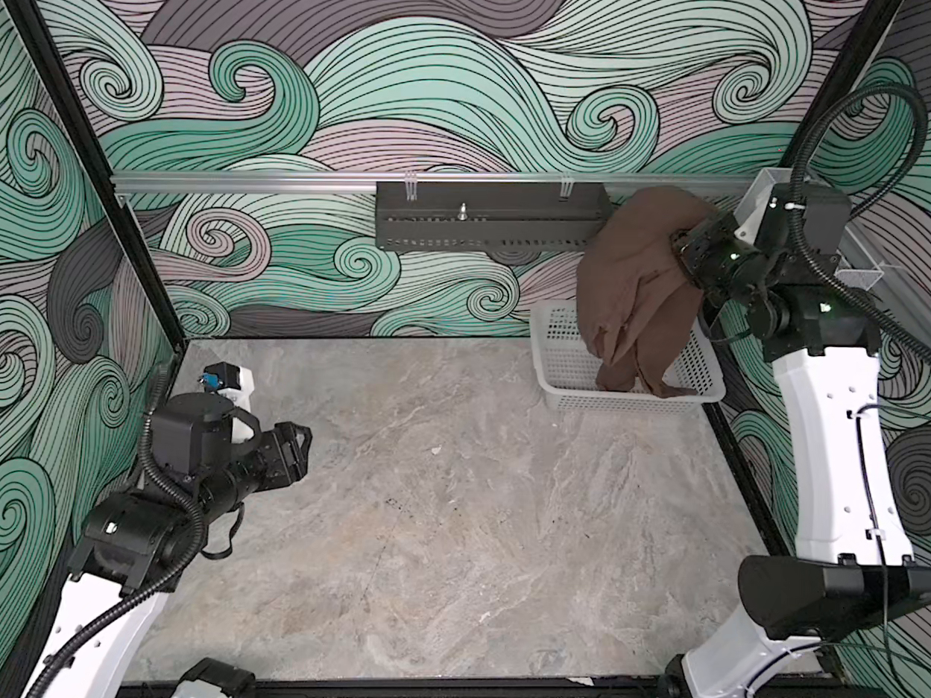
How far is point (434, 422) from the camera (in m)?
1.104
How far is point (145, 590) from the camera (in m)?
0.404
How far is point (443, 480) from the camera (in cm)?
101.5
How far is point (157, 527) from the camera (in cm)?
42.7
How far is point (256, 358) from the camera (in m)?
1.218
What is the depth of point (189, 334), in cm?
128.1
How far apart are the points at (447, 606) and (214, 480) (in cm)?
50.3
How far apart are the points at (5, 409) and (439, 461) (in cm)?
69.3
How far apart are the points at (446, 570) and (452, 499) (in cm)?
13.5
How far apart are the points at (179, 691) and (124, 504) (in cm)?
31.2
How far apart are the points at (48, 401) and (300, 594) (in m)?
0.499
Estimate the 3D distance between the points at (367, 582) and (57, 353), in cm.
62.0
